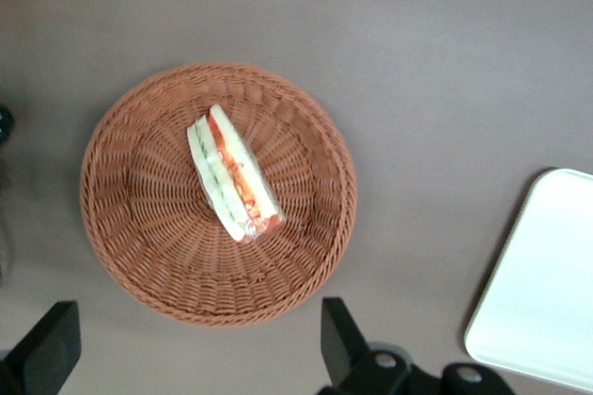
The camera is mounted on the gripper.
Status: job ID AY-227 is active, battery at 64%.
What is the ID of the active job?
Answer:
The active job's ID is AY-227.
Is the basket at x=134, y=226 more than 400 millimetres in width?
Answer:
no
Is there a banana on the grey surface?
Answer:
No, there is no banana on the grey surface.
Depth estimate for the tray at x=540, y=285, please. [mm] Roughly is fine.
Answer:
Roughly 508 millimetres from the viewpoint.
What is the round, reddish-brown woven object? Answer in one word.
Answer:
Basket
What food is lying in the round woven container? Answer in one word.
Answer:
Sandwich
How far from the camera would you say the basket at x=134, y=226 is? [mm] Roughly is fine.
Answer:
The camera is 488 millimetres from the basket at x=134, y=226.
